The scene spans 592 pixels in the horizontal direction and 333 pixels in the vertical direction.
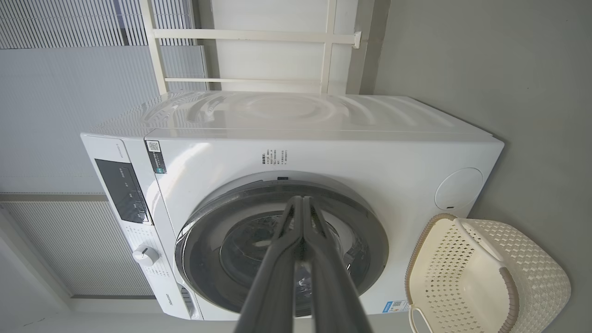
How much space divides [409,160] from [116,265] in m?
1.945

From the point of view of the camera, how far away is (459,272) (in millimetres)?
540

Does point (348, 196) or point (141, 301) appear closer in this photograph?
point (348, 196)

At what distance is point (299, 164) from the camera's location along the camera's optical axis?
41.3 cm

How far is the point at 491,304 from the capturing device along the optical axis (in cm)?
48.3

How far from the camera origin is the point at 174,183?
42.0cm

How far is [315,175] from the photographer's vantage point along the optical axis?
42.7cm

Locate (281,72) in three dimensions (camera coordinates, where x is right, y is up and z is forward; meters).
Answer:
(-0.068, 0.449, 1.052)

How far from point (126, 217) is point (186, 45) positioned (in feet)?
2.444

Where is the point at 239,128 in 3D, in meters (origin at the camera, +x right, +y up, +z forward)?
(-0.103, 0.073, 0.412)

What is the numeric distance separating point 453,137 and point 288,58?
816mm

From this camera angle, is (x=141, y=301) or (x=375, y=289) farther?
(x=141, y=301)

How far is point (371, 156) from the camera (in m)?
0.414

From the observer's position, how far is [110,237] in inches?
54.54

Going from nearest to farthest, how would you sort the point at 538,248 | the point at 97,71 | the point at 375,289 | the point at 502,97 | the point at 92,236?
the point at 538,248, the point at 502,97, the point at 375,289, the point at 97,71, the point at 92,236

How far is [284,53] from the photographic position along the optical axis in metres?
1.011

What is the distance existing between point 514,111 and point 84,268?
2328 millimetres

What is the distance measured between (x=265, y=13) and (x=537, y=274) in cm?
112.0

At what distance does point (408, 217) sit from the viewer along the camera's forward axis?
0.501 meters

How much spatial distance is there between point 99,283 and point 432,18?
2.446 meters

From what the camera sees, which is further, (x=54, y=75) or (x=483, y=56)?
(x=54, y=75)

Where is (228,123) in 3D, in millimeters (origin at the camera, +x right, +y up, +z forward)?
(-130, 86, 430)

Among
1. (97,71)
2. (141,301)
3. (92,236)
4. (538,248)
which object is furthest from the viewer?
(141,301)
